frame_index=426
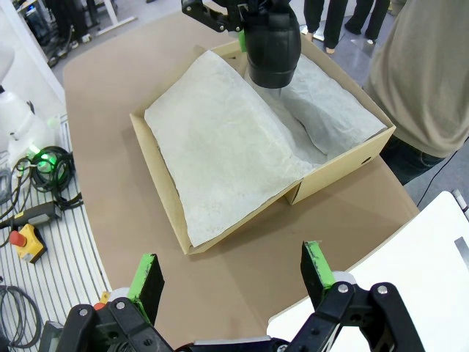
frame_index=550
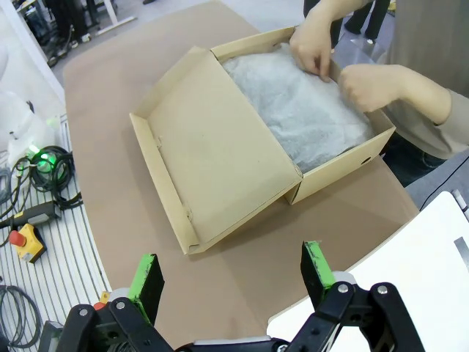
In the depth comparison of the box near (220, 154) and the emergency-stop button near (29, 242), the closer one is the box.
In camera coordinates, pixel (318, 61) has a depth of 477 mm.
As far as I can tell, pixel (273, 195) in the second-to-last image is 379 mm from the camera.
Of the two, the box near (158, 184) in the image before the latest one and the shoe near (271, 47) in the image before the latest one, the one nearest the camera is the shoe.
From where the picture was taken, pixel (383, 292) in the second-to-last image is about 88 mm away.
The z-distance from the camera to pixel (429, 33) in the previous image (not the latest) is 375 mm.
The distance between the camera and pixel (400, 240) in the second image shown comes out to 295 mm.
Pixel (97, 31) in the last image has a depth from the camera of 2329 mm.
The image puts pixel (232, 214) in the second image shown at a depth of 421 mm.
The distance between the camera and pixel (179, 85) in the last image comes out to 515 mm.
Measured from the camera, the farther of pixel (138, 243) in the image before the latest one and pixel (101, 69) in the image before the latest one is pixel (101, 69) in the image before the latest one.
